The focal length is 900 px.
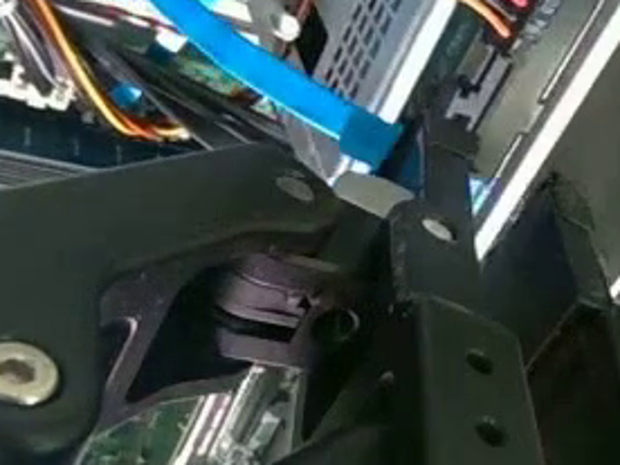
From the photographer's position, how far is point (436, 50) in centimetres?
20.5

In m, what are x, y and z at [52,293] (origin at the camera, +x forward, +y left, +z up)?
(0.081, 0.022, -0.005)

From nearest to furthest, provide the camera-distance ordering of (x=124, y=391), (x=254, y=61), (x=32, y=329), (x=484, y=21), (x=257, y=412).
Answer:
1. (x=32, y=329)
2. (x=124, y=391)
3. (x=254, y=61)
4. (x=484, y=21)
5. (x=257, y=412)

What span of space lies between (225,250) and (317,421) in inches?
1.03

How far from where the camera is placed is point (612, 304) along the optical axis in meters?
0.121

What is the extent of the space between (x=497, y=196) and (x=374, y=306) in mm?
123

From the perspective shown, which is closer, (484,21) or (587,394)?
(587,394)

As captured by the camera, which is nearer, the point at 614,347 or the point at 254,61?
the point at 614,347

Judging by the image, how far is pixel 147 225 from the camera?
0.309ft

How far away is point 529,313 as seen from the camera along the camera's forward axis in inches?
5.12

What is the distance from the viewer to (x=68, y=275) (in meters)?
0.083

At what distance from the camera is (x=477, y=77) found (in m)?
0.203

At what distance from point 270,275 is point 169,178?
17 millimetres

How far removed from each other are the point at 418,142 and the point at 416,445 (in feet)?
0.260

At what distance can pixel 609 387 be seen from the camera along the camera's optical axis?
0.344 ft

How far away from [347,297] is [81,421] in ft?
0.167

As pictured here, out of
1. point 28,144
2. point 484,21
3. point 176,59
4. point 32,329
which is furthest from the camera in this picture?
point 28,144

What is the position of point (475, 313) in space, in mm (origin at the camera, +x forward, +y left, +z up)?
(102, -19, -9)

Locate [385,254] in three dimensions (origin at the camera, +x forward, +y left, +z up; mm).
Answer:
(114, -10, -3)

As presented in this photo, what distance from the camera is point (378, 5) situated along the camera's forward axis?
227 millimetres

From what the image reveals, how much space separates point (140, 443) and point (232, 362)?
12.73 inches

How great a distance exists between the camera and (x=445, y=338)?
0.295 ft

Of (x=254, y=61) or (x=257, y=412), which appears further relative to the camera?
(x=257, y=412)
